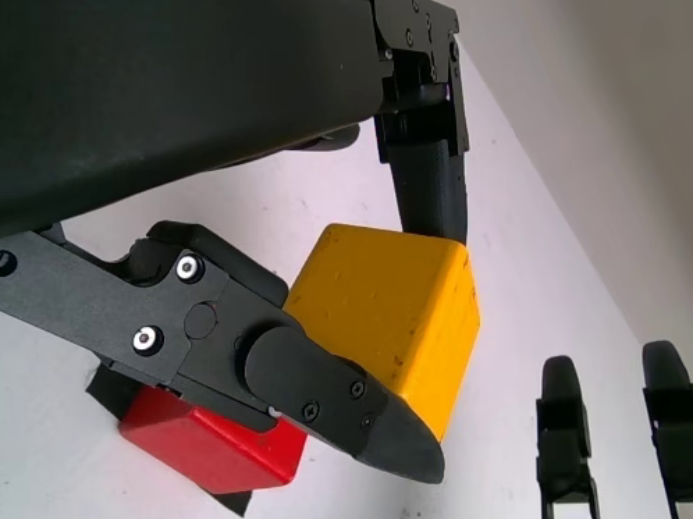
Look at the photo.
Which one is closer to the lens, the red block at (210, 443) or the point at (533, 181), in this image?
Closer: the red block at (210, 443)
Which one is closer to the lens, the point at (269, 189) or the point at (518, 372), in this image?
Closer: the point at (269, 189)
Which one is closer to the lens, the point at (504, 54) or the point at (2, 422), in this image?
Closer: the point at (2, 422)
Which one is closer to the lens, the point at (84, 409) or the point at (553, 149), in this image?
Closer: the point at (84, 409)
Could you work out the distance between the point at (269, 189) and the red block at (210, 443)?
I get 14.0 cm.
